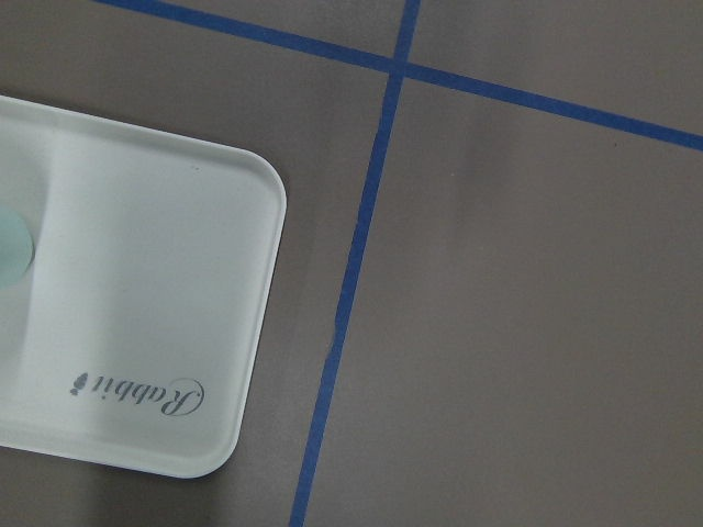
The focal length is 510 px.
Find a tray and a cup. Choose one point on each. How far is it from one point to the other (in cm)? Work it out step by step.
Tray: at (133, 307), depth ≈ 34.5 cm
Cup: at (11, 246), depth ≈ 33.6 cm
Gap in the image plane ≈ 8.8 cm
Depth gap = 34.5 - 33.6 = 0.9 cm
Straight-line distance = sqrt(gap in the image plane^2 + depth gap^2) = sqrt(8.8^2 + 0.9^2) = 8.8 cm
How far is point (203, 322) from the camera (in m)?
0.348
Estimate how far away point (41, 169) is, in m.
0.334
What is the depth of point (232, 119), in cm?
34.4
